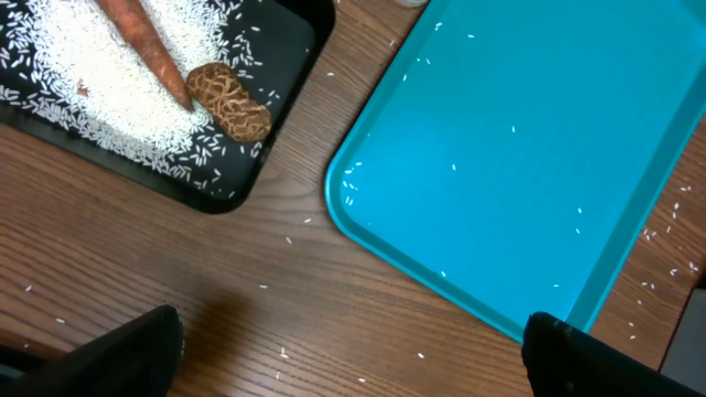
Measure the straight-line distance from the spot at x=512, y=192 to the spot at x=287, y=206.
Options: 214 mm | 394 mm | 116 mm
214 mm
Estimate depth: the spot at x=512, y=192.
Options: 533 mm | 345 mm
345 mm
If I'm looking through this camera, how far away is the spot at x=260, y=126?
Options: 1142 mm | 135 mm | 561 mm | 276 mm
276 mm
